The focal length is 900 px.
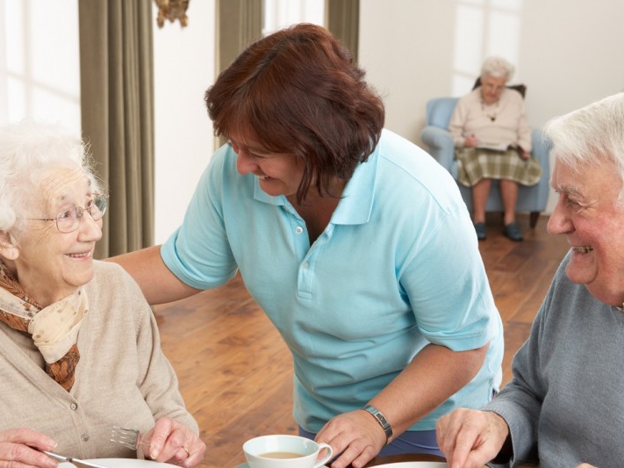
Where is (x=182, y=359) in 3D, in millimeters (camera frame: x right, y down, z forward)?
(-592, 572, 4094)

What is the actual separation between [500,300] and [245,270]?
371 cm

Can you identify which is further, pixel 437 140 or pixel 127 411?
pixel 437 140

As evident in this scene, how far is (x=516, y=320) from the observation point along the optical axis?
4.87m

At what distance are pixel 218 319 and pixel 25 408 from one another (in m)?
3.26

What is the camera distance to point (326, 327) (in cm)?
171

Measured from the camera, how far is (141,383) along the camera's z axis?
1694 millimetres

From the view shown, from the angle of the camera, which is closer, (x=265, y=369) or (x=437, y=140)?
(x=265, y=369)

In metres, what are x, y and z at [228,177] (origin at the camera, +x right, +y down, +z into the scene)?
(-0.17, -0.11, 1.80)

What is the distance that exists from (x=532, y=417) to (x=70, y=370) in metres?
0.81

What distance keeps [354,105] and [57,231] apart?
555mm

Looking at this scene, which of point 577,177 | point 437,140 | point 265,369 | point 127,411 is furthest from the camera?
point 437,140

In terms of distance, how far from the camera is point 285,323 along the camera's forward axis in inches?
70.0

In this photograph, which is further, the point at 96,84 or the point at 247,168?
the point at 96,84

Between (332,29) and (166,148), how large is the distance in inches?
128

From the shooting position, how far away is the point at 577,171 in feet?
4.42

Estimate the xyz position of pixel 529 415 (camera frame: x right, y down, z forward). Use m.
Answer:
(0.38, 0.32, 1.56)

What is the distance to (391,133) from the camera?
1.75m

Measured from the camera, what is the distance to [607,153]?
1.32 meters

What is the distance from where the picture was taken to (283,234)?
1.72 metres

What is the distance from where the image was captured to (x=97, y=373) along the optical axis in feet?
5.28

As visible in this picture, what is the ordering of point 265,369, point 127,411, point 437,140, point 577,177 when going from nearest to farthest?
point 577,177, point 127,411, point 265,369, point 437,140

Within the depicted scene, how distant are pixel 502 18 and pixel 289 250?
6.98 m
